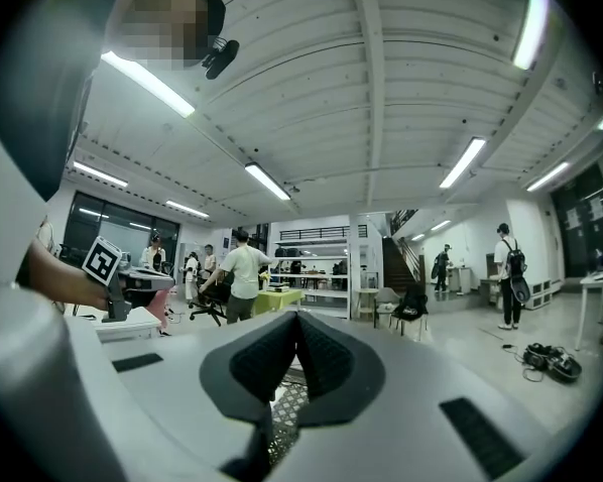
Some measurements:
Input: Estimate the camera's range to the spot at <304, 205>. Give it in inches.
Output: Estimated at 157.7 in.
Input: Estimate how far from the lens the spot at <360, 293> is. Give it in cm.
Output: It's roughly 309.6 cm from the lens.
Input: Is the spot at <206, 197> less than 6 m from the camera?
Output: Yes.
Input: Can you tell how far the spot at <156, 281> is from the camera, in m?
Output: Maybe 0.235 m.
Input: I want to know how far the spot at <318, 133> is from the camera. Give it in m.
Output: 1.733 m or so.
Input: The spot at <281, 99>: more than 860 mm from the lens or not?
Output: Yes.
